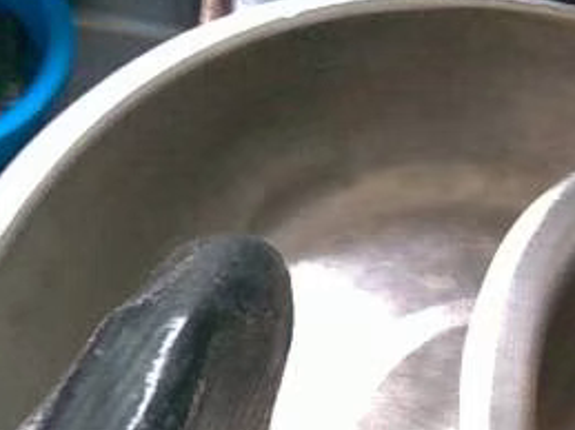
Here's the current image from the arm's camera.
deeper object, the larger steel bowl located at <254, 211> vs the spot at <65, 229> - The larger steel bowl located at <254, 211>
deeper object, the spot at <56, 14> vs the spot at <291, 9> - The spot at <56, 14>
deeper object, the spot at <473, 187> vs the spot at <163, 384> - The spot at <473, 187>
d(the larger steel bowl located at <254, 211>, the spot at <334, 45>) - 1.3 in
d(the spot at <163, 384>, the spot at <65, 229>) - 2.5 in
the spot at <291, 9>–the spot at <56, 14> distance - 14.2 in
